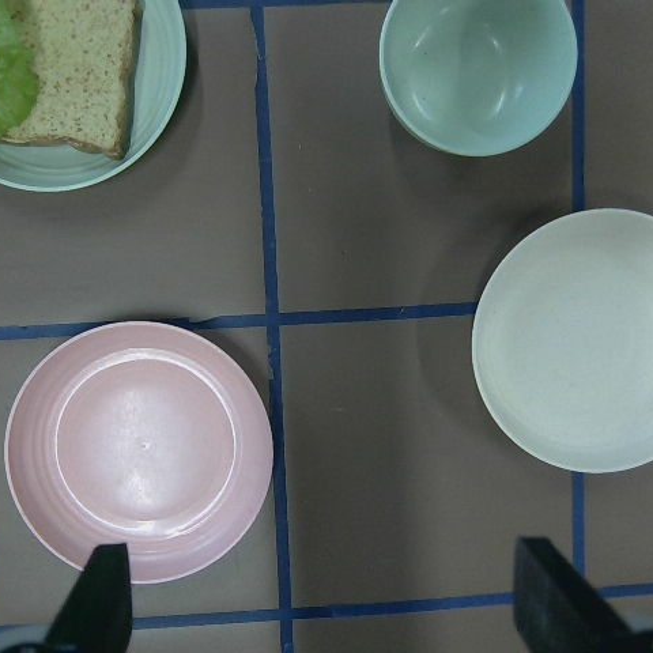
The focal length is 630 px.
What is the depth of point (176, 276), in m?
0.491
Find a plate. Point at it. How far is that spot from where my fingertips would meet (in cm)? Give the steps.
Where the fingertips would meet: pixel (317, 555), depth ≈ 16.0 cm
Plate: pixel (587, 336), depth ≈ 49.6 cm
Forward = object depth − fingertip depth = 49.6 − 16.0 = 33.6 cm
Right of the fingertips ≈ 23.8 cm
Down from the fingertips ≈ -5.1 cm
Straight-line distance = √(forward² + right² + down²) = √(33.6² + 23.8² + (-5.1)²) = 41.5 cm
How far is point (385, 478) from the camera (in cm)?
50.8
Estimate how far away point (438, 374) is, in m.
0.501
